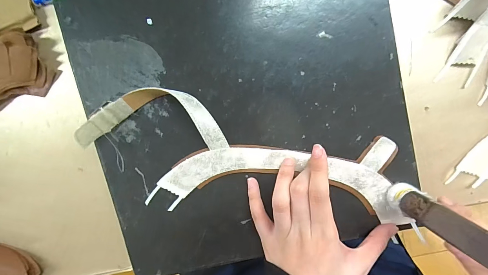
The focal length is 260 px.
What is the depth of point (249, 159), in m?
0.238
